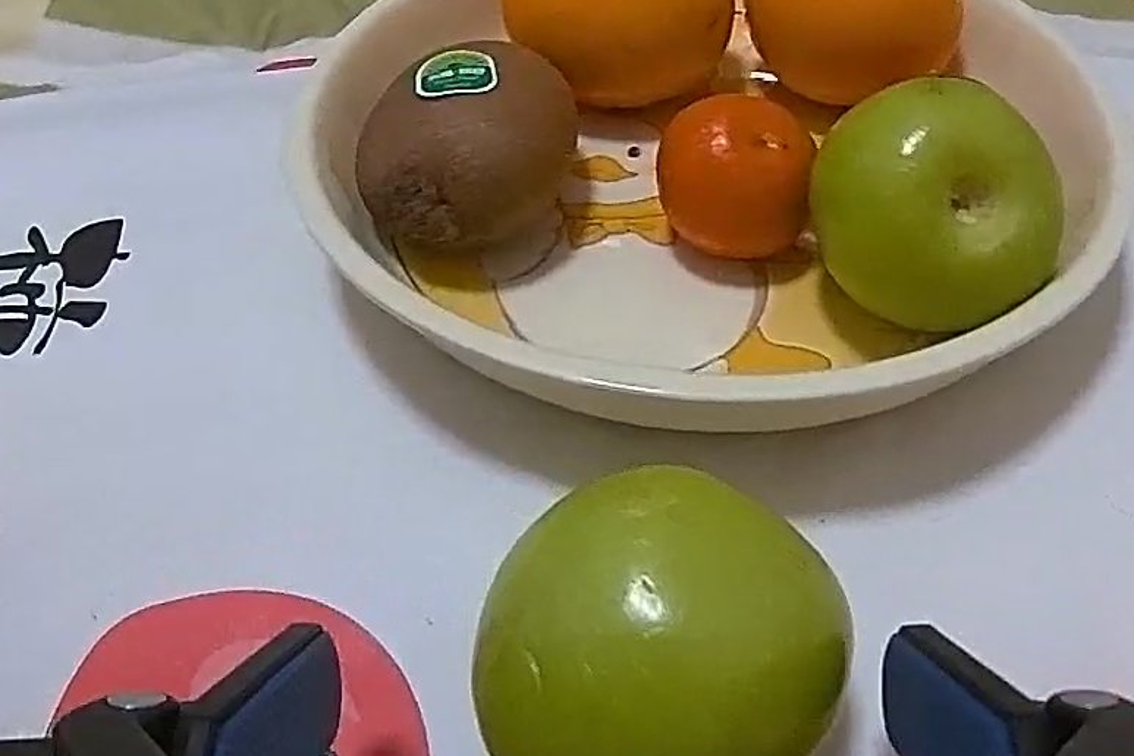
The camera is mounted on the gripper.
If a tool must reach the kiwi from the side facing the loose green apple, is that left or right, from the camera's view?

right

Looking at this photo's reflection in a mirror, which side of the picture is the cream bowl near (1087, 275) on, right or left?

left

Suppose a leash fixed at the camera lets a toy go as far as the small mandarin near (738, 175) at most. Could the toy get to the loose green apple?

yes

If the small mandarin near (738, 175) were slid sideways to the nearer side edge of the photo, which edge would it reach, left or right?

right

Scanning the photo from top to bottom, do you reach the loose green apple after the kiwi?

yes

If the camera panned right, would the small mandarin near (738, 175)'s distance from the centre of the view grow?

no

